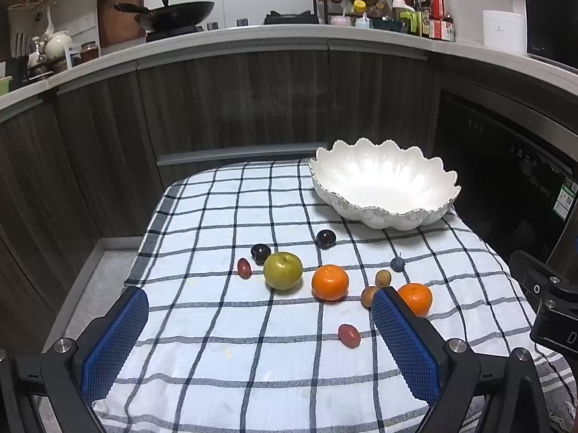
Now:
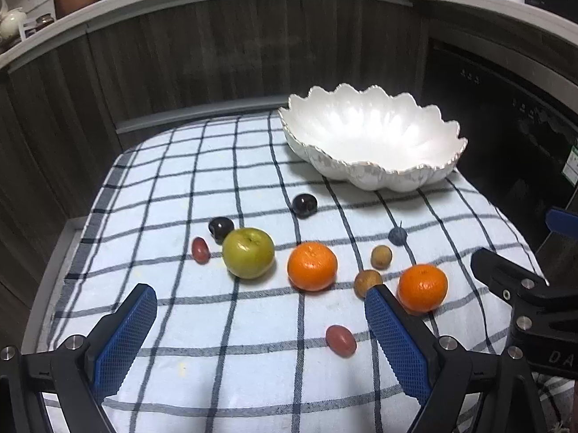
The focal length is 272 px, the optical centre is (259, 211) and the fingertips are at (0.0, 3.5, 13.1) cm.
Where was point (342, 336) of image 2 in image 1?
[350, 332]
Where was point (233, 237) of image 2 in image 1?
[273, 258]
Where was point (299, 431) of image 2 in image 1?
[315, 399]
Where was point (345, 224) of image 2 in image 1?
[356, 254]
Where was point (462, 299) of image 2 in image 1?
[446, 313]
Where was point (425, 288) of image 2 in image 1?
[413, 299]
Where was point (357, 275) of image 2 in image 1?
[363, 290]
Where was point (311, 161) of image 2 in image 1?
[332, 204]
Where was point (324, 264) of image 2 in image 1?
[339, 280]
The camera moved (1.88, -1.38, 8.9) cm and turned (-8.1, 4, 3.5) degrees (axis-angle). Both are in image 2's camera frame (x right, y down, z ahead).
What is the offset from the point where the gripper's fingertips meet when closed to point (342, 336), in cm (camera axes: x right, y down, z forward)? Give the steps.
Same point in image 1: (350, 332)
Lens distortion: large, but it has little effect on this depth
Without the rotation = (350, 332) rotated by (8.1, -4, -3.5) degrees = (331, 282)
Parallax in y = 282 - 336 = -54 px
Pixels from centre = 282 - 211 = 71 px
Depth = (focal length · move down - pixels from centre · move ahead) / parallax = (272 · (-1.38) - 71 · 8.9) / (-54) = (-375.36 - 631.9) / (-54) = -1007.26 / (-54) = 18.7 cm
Right of the camera ≈ 6.3 cm
Down from the camera ≈ 9.6 cm
Offset = (right, down, depth) - fingertips = (6.3, 9.6, 18.7) - (0.0, 3.5, 13.1) = (6.3, 6.1, 5.6) cm
Between the fingers? no
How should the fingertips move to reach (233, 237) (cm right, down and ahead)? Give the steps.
Same point in image 1: (273, 258)
Lens distortion: small
Without the rotation = (273, 258) rotated by (8.1, -4, -3.5) degrees = (256, 219)
Parallax in x = 256 - 233 = 23 px
Pixels from centre = 256 - 259 = -3 px
Depth = (focal length · move right - pixels from centre · move ahead) / parallax = (272 · 1.88 - (-3) · 8.9) / 23 = (511.36 - (-26.7)) / 23 = 538.06 / 23 = 23.4 cm
Right of the camera = (x - centre x) · depth / focal length = (233 - 259) · 23.4 / 272 = -2.2 cm
Down from the camera = (y - centre y) · depth / focal length = (237 - 211) · 23.4 / 272 = 2.2 cm
Offset = (right, down, depth) - fingertips = (-2.2, 2.2, 23.4) - (0.0, 3.5, 13.1) = (-2.2, -1.3, 10.3) cm
Between the fingers? no
